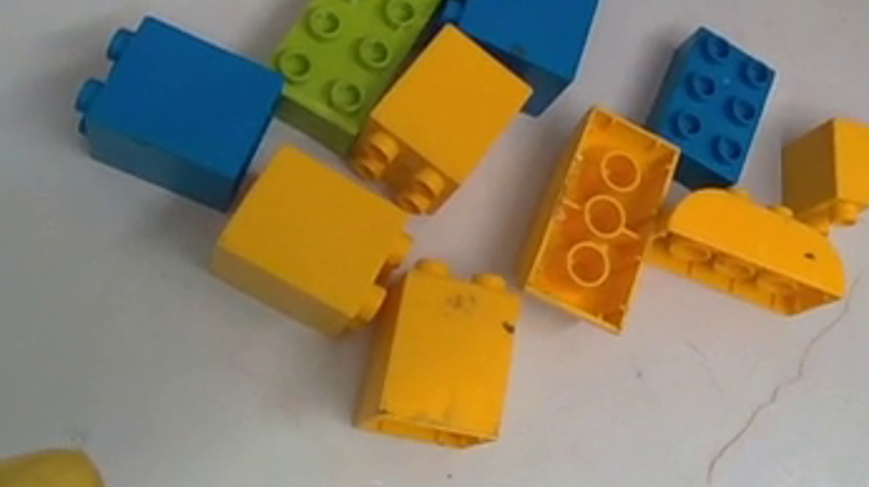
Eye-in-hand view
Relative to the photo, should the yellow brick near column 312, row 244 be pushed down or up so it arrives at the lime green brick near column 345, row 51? Up
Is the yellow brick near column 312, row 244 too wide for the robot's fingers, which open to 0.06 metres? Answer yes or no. No
